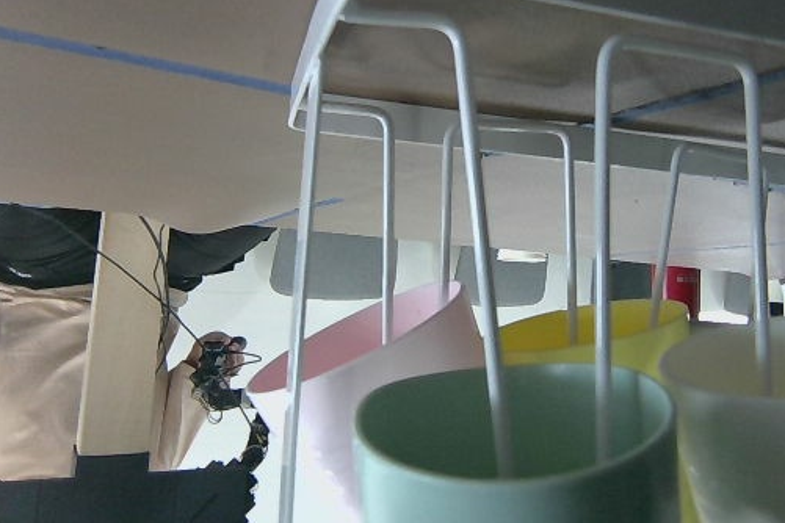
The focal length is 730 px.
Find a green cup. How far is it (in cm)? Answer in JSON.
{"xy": [436, 501], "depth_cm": 12.1}
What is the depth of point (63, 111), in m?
0.283
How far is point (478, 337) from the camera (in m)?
0.230
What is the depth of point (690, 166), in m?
0.287
